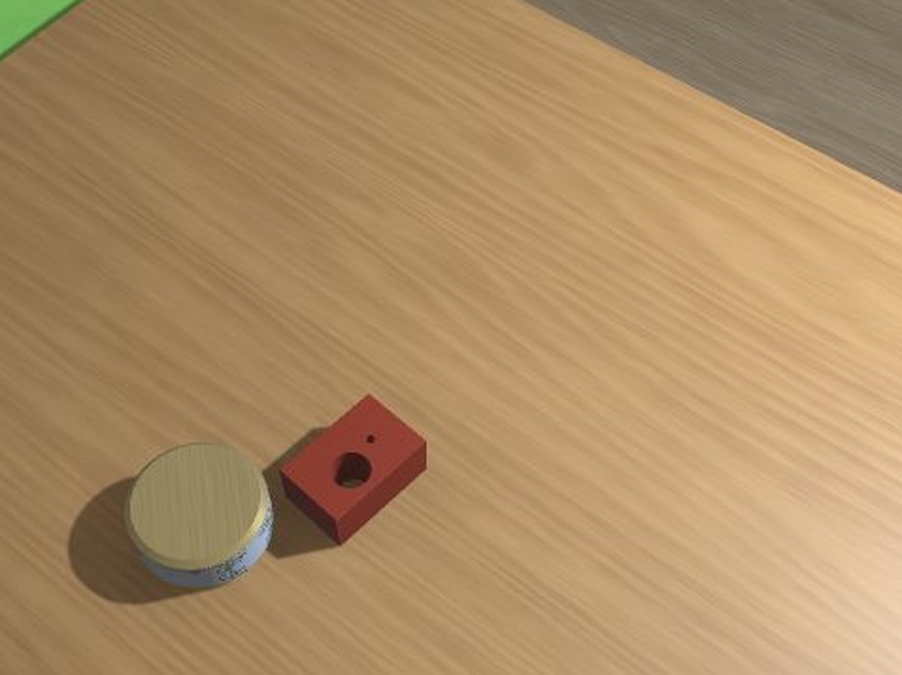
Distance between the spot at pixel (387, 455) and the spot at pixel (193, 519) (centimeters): 12
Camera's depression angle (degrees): 55
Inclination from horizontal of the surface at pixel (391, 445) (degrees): 0
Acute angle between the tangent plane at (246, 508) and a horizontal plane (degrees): 0
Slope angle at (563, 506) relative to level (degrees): 0
